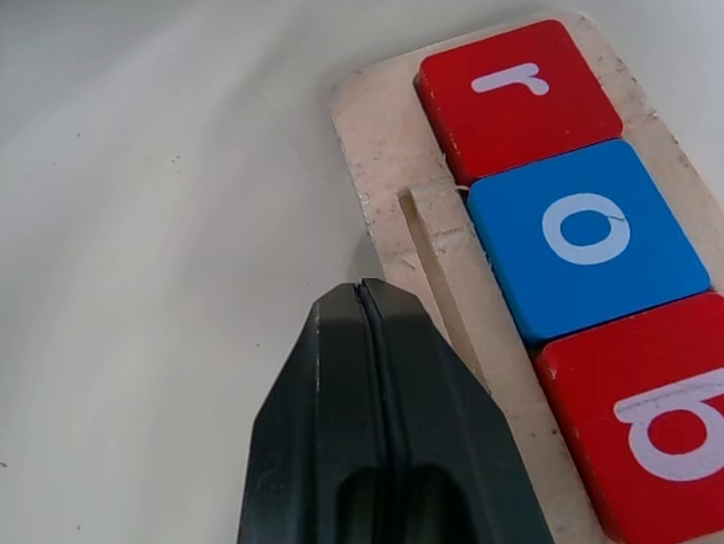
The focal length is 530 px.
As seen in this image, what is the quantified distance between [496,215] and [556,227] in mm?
11

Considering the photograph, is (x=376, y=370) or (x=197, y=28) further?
(x=197, y=28)

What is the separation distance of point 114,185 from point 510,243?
0.312 ft

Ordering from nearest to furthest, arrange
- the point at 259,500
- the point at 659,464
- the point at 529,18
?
1. the point at 259,500
2. the point at 659,464
3. the point at 529,18

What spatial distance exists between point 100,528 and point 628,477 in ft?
0.304

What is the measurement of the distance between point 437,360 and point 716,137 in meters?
0.087

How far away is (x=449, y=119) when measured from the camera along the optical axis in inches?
4.15

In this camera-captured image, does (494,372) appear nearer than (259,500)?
No

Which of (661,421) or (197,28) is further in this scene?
(197,28)

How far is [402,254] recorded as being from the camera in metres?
0.102

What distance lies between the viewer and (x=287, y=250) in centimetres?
11.6

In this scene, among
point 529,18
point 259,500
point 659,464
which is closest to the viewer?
point 259,500

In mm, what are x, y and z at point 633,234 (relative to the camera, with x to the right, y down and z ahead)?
(47, -7, 93)

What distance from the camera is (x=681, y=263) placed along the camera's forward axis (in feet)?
0.298

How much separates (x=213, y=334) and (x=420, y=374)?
57 millimetres

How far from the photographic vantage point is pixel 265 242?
117 millimetres

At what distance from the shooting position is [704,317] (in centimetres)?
8.7

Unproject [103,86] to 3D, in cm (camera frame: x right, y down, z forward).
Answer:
(-7.1, -5.1, 13.9)

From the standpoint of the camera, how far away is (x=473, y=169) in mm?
101

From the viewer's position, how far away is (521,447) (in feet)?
0.284

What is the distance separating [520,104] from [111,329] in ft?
0.323

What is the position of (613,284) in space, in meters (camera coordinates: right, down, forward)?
(0.042, 0.002, 0.091)

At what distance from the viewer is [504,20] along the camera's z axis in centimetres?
12.9
